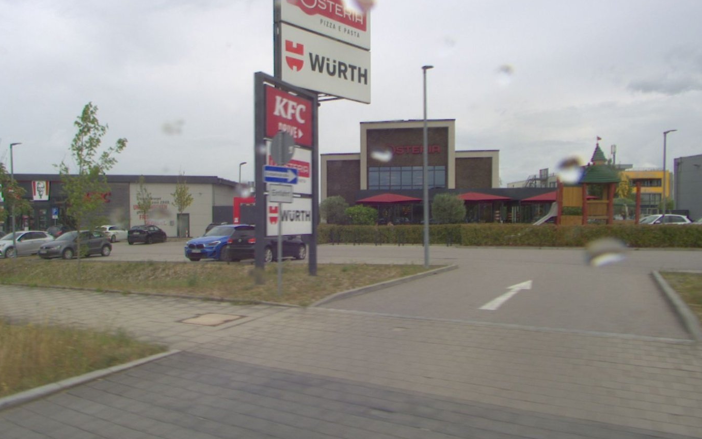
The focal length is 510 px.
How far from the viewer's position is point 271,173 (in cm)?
893

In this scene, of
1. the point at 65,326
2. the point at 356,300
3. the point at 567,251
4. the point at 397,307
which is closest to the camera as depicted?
the point at 65,326

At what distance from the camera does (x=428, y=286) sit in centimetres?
1114

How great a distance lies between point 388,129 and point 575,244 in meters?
20.4

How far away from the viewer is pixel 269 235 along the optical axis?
11010mm

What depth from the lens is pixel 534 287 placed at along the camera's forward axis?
1117cm

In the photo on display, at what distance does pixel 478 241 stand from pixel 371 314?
68.9 ft

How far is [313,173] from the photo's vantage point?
42.1 feet

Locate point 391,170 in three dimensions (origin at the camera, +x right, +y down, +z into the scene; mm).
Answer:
(3415, -4082, 44865)

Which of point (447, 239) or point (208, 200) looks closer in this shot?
point (447, 239)

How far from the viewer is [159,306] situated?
8604 mm

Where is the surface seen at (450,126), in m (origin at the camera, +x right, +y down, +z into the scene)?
(8.26, -7.50, 43.98)

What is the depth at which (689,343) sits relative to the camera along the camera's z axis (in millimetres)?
6016

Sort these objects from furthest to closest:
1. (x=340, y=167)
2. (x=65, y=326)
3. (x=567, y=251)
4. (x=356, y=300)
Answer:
1. (x=340, y=167)
2. (x=567, y=251)
3. (x=356, y=300)
4. (x=65, y=326)

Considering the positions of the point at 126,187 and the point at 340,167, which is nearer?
the point at 340,167

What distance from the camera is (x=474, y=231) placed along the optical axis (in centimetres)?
2777

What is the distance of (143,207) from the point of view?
43.4m

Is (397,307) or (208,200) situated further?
(208,200)

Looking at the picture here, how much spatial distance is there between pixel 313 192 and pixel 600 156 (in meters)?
21.2

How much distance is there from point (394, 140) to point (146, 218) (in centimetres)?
2522

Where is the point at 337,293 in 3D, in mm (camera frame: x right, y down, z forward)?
(-251, 1274, 9076)

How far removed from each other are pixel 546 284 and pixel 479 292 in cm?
223

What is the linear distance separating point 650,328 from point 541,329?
1.35m
